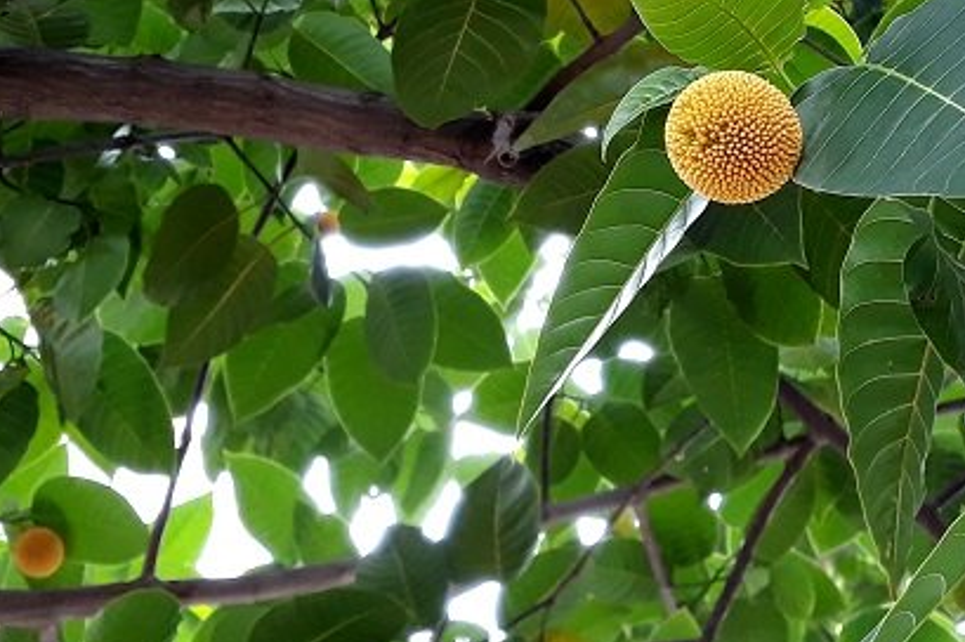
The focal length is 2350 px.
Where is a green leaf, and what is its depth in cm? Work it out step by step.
Location: (885, 378)
Opposite edges: (876, 204), (895, 572)
Size in pixels = √((895 - 876)² + (572 - 204)²) = 368 px
Real size ≈ 14.5 cm
Depth = focal length × real size / size in pixels = 2350 × 14.5 / 368 = 92.6 cm
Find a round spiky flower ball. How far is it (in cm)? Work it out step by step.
Location: (732, 138)
Opposite edges: (671, 109), (793, 166)
Size in pixels = √((793 - 671)² + (166 - 109)²) = 135 px
Real size ≈ 5.0 cm
Depth = focal length × real size / size in pixels = 2350 × 5.0 / 135 = 87.0 cm
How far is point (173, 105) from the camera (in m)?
1.409
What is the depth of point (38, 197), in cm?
159.2
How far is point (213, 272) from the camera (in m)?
1.558
